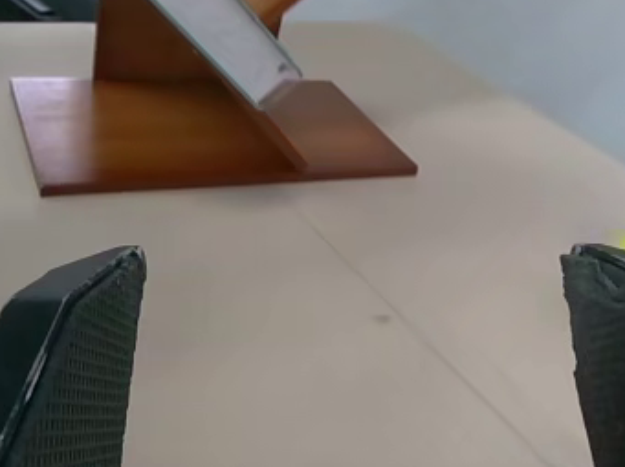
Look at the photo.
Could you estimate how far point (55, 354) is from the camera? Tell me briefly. 2.8 inches.
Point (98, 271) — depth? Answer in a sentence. I'd say 3.5 inches.
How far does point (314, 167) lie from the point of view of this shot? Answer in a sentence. I'd estimate 21.3 inches.
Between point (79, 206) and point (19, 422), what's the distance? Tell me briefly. Somewhere around 15.9 inches.
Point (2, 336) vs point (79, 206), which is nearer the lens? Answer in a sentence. Point (2, 336) is nearer.
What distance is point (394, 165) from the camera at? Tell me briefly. About 22.9 inches.
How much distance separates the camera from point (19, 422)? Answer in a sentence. It's 2.5 inches away.
